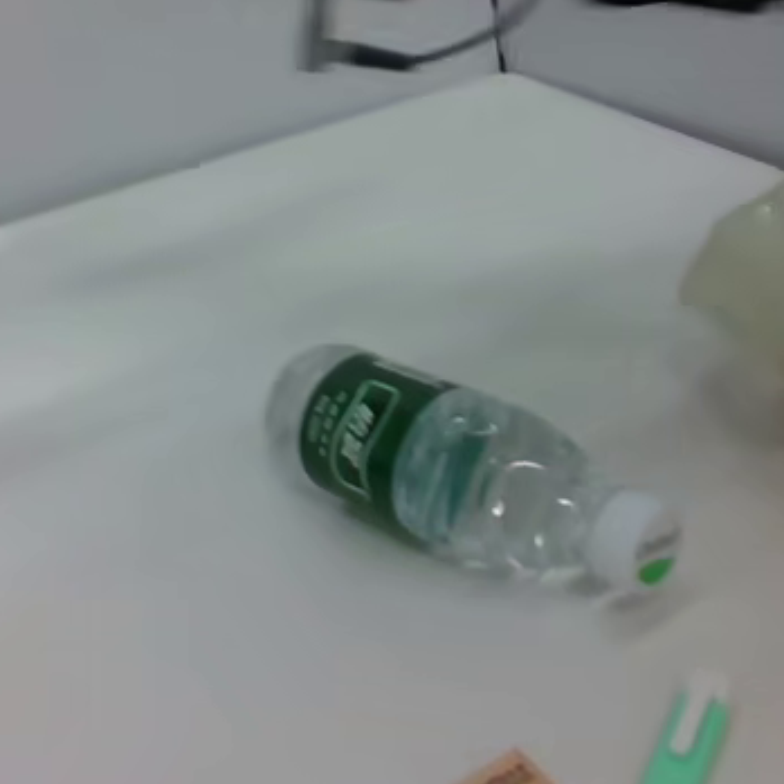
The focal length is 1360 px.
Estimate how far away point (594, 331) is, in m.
0.66
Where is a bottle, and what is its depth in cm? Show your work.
Pixel: (468, 481)
Endpoints: (438, 557), (505, 402)
Size in pixels = √((505 − 438)² + (557 − 402)²) = 169 px
Actual size ≈ 6.3 cm
Depth = focal length × actual size ÷ size in pixels = 1360 × 6.3 ÷ 169 = 50.7 cm
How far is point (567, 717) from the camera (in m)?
0.43
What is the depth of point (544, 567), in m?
0.49
